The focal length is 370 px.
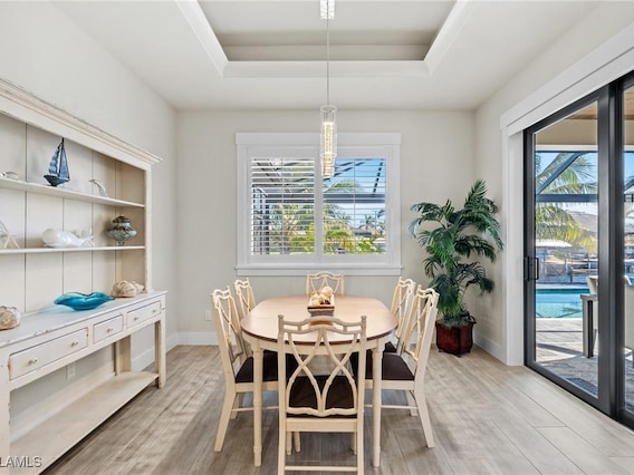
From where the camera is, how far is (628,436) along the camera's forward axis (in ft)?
7.71

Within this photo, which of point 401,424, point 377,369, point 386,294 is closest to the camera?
point 377,369

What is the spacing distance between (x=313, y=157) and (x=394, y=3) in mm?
1865

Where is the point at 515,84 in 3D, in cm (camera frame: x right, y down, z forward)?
(194, -150, 362)

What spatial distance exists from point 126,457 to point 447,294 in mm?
3097

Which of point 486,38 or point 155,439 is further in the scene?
point 486,38

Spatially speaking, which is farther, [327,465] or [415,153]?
[415,153]

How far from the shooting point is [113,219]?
10.8 ft

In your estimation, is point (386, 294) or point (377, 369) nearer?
point (377, 369)

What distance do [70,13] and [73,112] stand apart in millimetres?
675

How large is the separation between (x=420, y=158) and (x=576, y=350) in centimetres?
258

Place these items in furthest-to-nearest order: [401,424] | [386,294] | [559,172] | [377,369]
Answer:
[386,294] → [559,172] → [401,424] → [377,369]

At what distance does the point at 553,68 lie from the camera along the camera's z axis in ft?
9.95

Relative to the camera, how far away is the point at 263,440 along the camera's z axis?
7.81 feet

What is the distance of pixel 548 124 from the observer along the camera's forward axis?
10.9 feet

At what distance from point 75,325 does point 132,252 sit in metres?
1.26

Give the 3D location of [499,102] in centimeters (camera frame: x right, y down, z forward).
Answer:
(194, -144, 394)

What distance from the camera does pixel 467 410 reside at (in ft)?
9.05

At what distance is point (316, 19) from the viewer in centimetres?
339

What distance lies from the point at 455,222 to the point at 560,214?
1.04 m

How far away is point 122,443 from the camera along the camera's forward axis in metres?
2.38

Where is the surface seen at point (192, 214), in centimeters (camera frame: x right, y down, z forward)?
(-153, -28, 460)

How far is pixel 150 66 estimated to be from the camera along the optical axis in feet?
11.3
